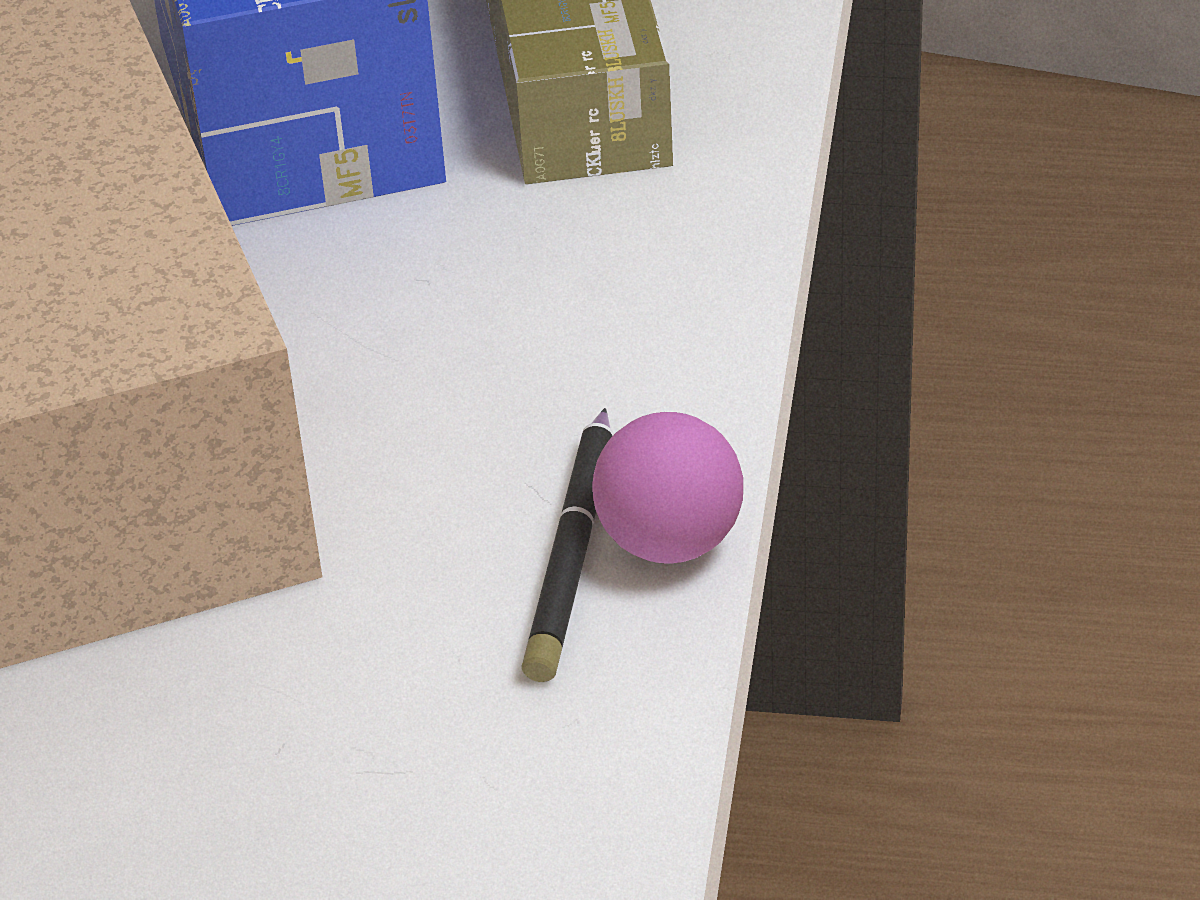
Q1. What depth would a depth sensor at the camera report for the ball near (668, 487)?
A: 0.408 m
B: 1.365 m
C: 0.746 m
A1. C

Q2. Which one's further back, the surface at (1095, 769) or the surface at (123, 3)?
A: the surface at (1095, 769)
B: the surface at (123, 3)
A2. A

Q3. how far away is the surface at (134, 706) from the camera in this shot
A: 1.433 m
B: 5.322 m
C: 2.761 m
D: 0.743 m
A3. D

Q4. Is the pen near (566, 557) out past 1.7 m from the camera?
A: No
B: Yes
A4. A

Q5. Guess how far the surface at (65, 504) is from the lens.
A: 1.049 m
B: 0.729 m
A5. B

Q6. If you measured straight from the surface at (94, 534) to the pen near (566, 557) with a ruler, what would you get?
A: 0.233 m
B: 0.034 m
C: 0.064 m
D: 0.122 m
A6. D

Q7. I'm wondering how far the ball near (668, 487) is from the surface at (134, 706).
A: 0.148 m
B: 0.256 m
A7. A

